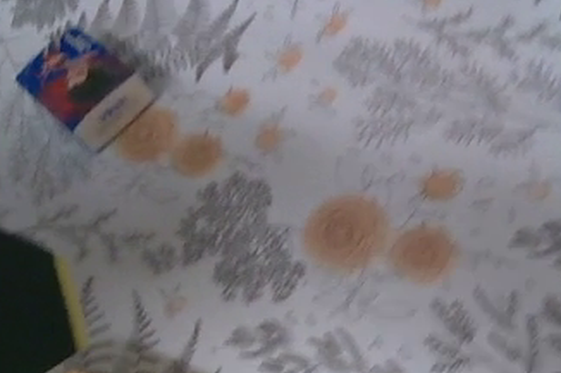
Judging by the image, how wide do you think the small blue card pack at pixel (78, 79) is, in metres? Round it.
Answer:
0.05
